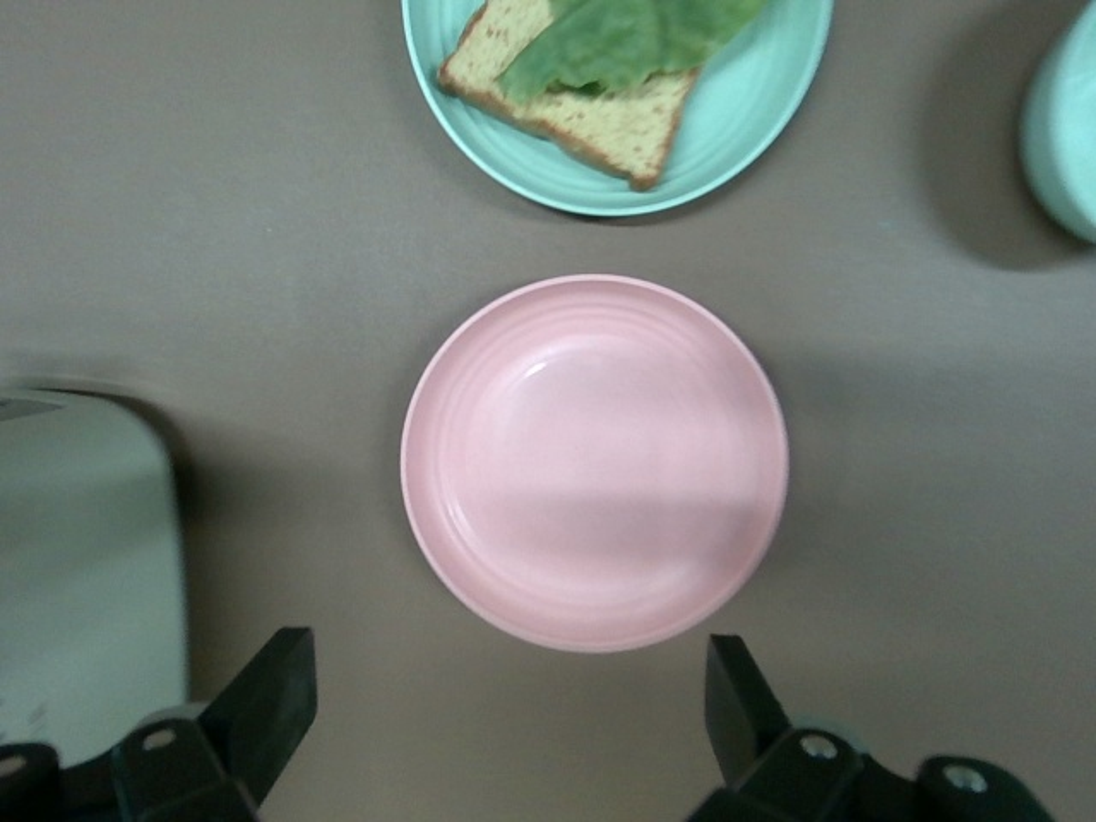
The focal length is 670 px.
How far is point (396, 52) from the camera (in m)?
0.332
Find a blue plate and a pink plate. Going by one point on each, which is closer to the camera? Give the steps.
Blue plate: pixel (747, 95), depth ≈ 32.5 cm
Pink plate: pixel (595, 466), depth ≈ 36.5 cm
Comparison: 32.5 < 36.5
Closer: blue plate
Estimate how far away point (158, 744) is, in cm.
10.4
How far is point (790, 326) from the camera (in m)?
0.350
